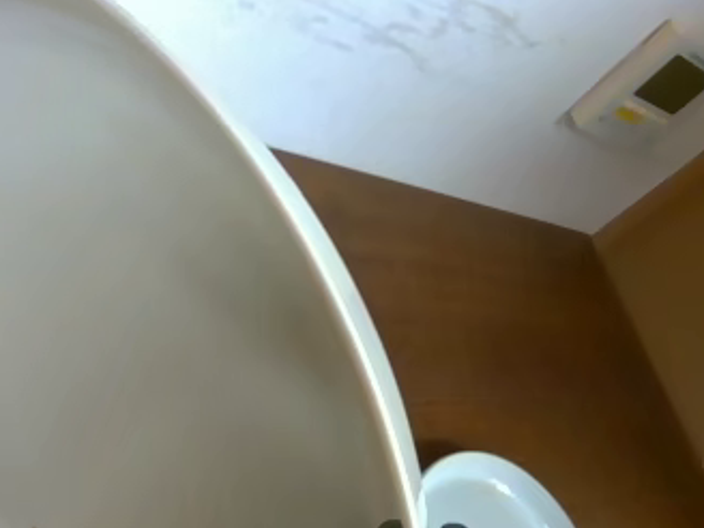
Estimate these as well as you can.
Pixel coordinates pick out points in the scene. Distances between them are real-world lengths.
Measured point to point, the spot at pixel column 204, row 13 and the spot at pixel column 666, row 37 are 39.1 cm apart.
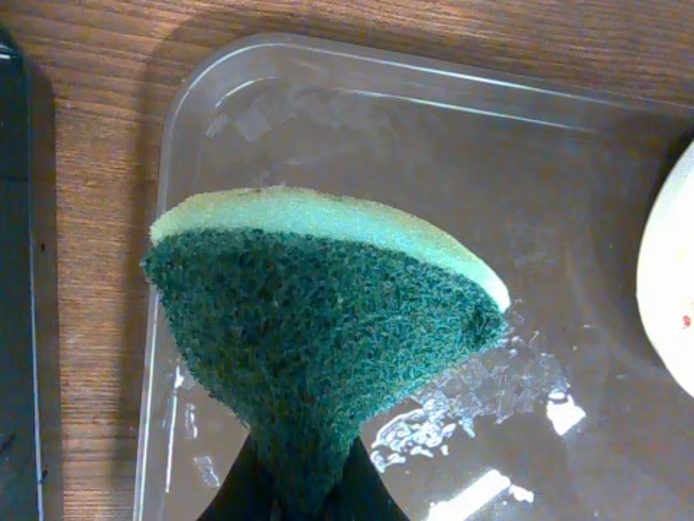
Measured point to point, the spot at pixel column 551, row 122 and the spot at pixel column 164, row 398 are 22.7 cm apart.
